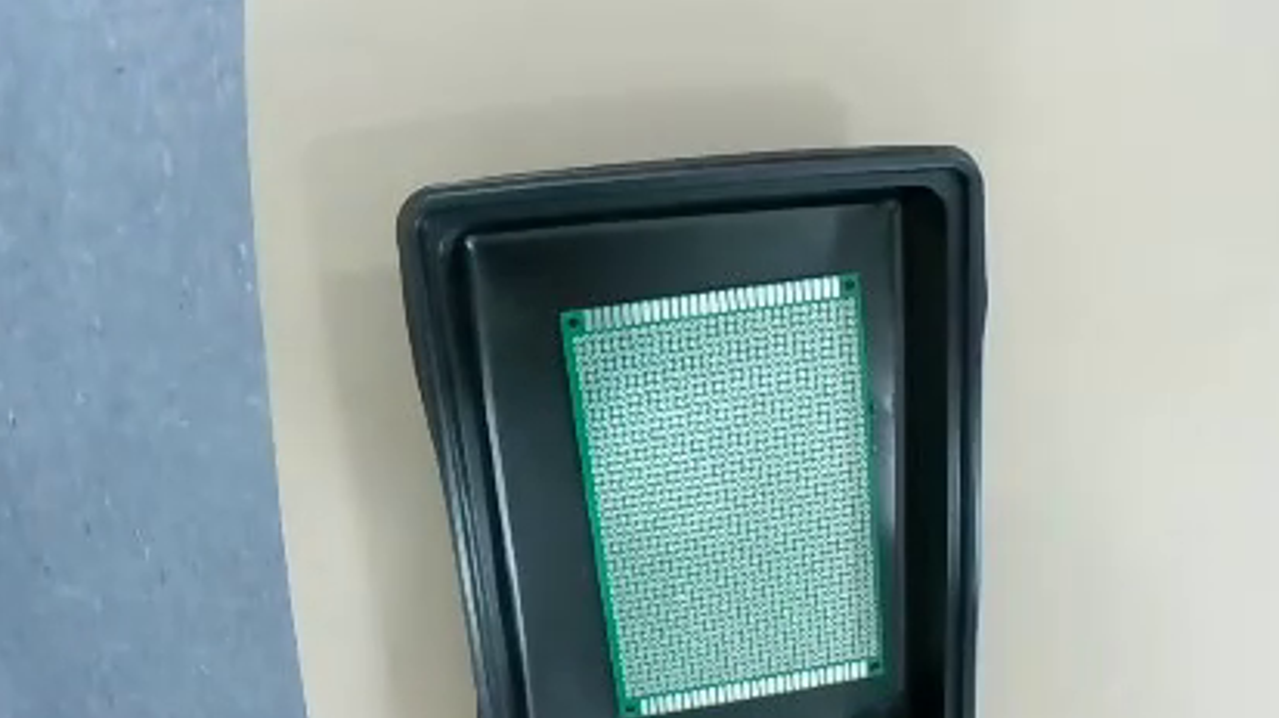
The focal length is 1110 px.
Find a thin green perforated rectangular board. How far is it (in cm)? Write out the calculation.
Pixel: (720, 400)
Endpoints: (589, 516), (875, 478)
Size in the image = sqrt((875 - 589)^2 + (516 - 478)^2) = 289 px
Actual size: about 7.9 cm
Depth = focal length * actual size / size in the image = 1110 * 7.9 / 289 = 30.3 cm
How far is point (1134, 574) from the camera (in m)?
0.327
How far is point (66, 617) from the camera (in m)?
1.194
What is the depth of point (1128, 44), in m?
0.275
